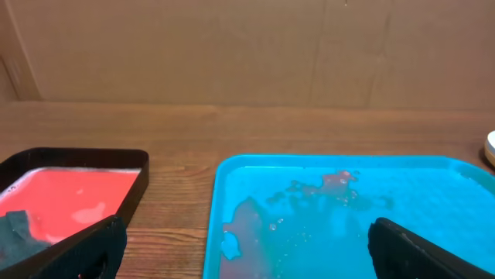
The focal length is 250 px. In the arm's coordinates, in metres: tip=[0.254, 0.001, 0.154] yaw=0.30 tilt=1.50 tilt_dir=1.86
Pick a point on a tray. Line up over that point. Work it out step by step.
Tray: at (348, 225)
Spot straight below the gripper: below the picture
Gap right in the picture ≈ 0.128 m
Gap up in the picture ≈ 0.144 m
Picture right, in the arm's axes = (cos(yaw), sin(yaw)) = (cos(0.30), sin(0.30)) = (0.955, 0.296)
Picture up, in the arm's axes = (-sin(yaw), cos(yaw)) = (-0.296, 0.955)
Move = gap right × picture right + gap up × picture up = 0.128 × (0.955, 0.296) + 0.144 × (-0.296, 0.955) = (0.080, 0.175) m
Target = tip + move = (0.254, 0.001) + (0.080, 0.175) = (0.334, 0.176) m
Length of the move = √(0.080² + 0.175²) = 0.192 m
Lined up before moving (within 0.02 m)? 0.192 ≥ 0.02, so no
